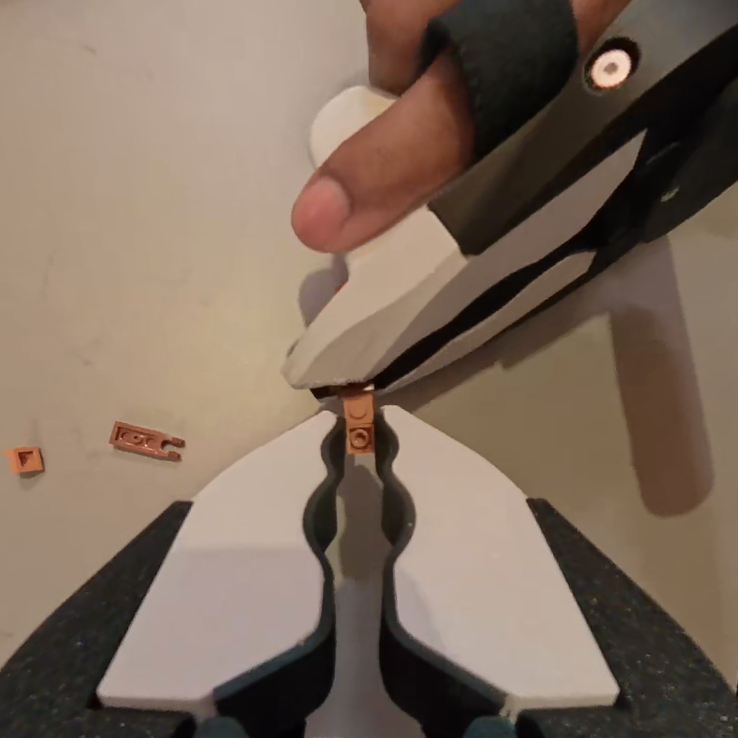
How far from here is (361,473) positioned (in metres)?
0.188

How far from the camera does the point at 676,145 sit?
0.404 feet

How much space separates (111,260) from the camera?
0.188 metres

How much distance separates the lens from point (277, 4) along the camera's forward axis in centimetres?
22.5

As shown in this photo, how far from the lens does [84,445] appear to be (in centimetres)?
17.1

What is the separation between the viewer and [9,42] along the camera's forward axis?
19.9 centimetres

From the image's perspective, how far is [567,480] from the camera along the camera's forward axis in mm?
204
